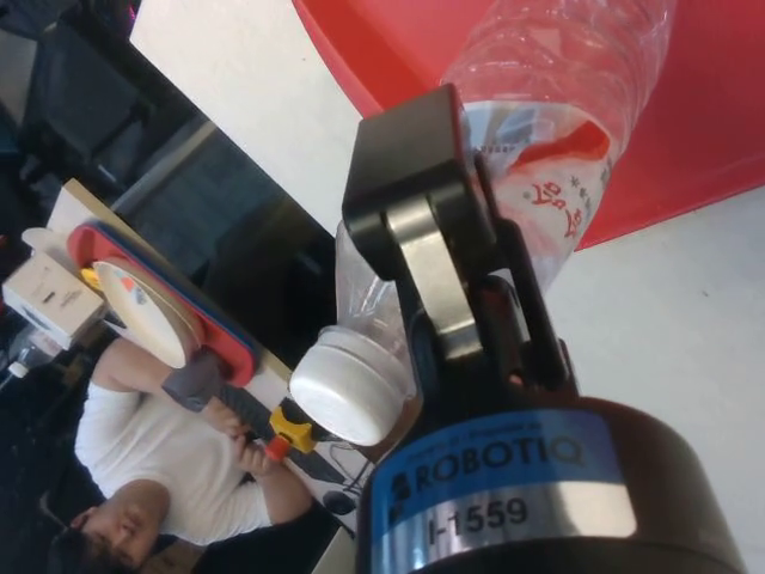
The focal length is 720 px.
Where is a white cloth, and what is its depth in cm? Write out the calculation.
Pixel: (134, 435)
Endpoints: (84, 413), (266, 526)
Span in pixels = sqrt((266 - 84)^2 + (526 - 413)^2) = 214 px
True span: about 53.6 cm
Depth = focal length * true span / span in pixels = 720 * 53.6 / 214 = 180.3 cm
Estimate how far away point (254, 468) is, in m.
1.65
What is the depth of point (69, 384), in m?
4.18
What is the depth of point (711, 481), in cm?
62.1
